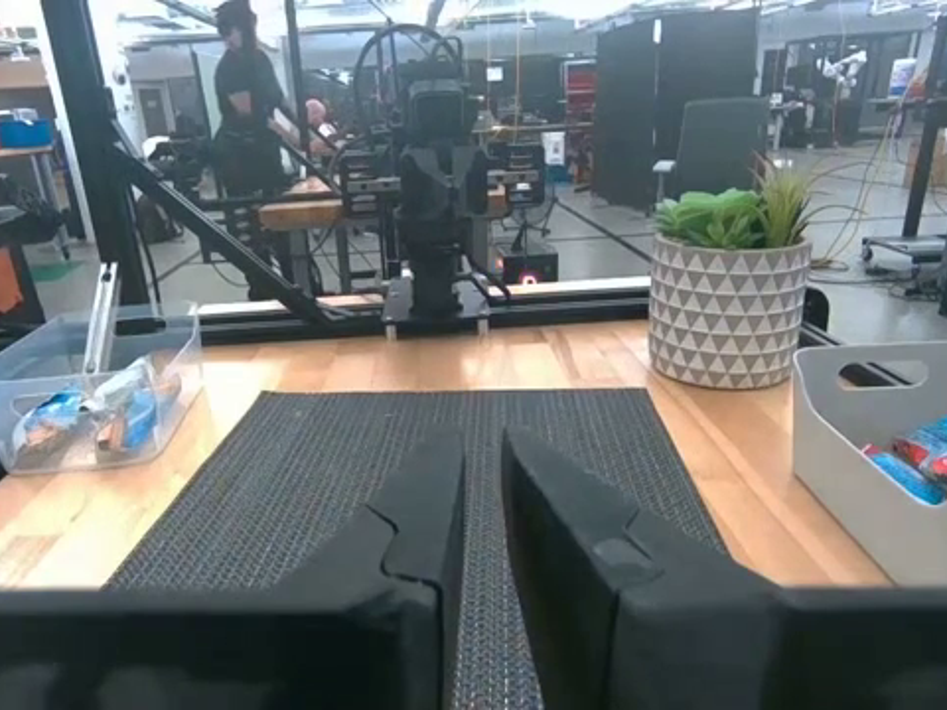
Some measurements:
> Tell me the distance between the white patterned pot seen at column 728, row 294 and the potted plant seen at column 732, row 247.
A: 1.7 inches
B: 0.8 inches
A: 1.7 inches
> Before I go further, how long is the potted plant seen at column 732, row 247?
A: 6.8 inches
B: 3.5 inches
A: 6.8 inches
